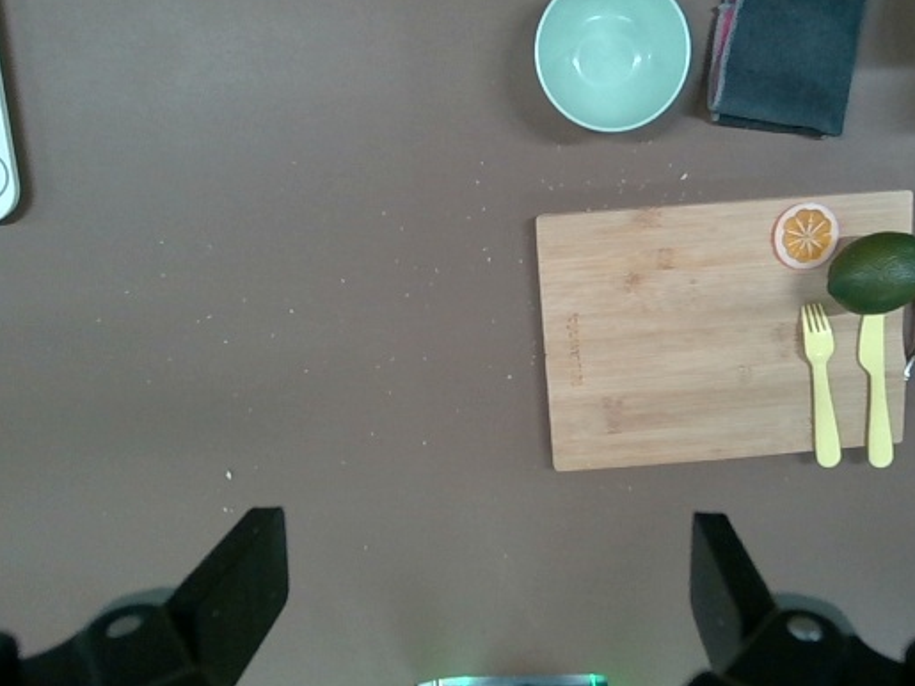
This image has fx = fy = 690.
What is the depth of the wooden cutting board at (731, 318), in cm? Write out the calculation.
Actual span ≈ 23.7 cm
Edge pixels: (723, 202), (741, 456)
Apparent span = √((741 - 723)² + (456 - 202)²) = 255 px
Distance = focal length × actual span / apparent span = 690 × 23.7 / 255 = 64.1 cm
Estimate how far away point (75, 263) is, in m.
0.603
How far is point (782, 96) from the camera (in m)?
0.566
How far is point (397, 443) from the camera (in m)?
0.645
